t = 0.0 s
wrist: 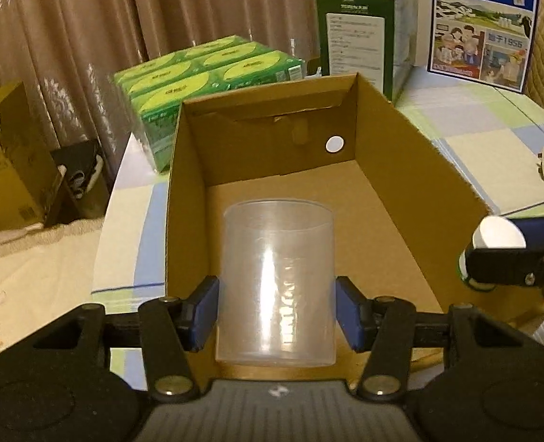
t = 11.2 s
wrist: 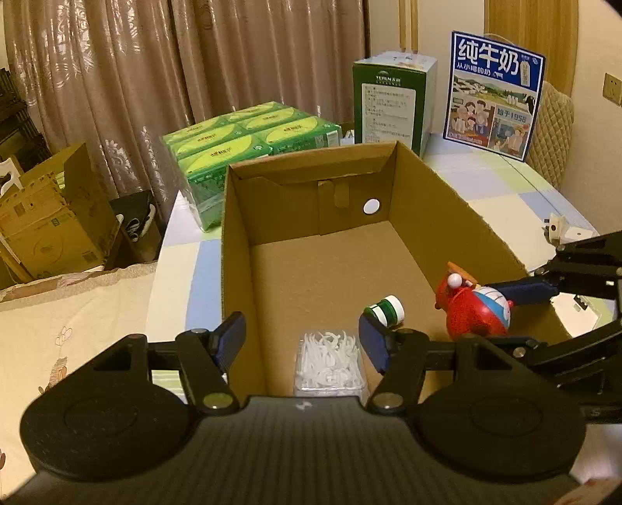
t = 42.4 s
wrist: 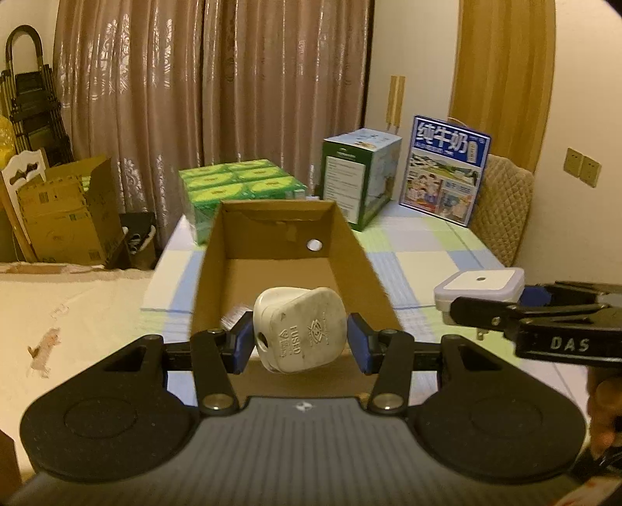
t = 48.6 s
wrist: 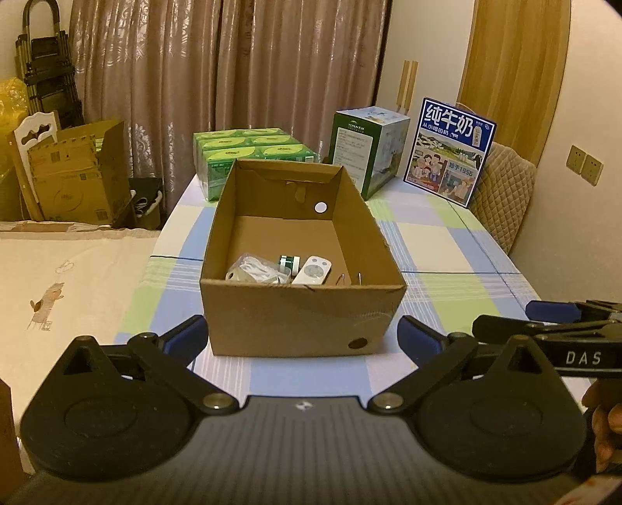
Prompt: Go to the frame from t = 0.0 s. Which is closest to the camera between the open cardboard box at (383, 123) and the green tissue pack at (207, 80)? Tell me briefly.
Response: The open cardboard box, by the look of it.

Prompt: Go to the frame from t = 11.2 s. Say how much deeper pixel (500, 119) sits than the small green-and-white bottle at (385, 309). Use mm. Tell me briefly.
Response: 236 mm more distance.

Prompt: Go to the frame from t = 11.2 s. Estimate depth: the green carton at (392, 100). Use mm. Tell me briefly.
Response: Around 425 mm.

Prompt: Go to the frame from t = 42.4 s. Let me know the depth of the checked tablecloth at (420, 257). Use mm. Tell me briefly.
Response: It's 623 mm away.

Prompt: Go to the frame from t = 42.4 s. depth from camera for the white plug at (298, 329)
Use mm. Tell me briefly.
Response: About 134 mm.

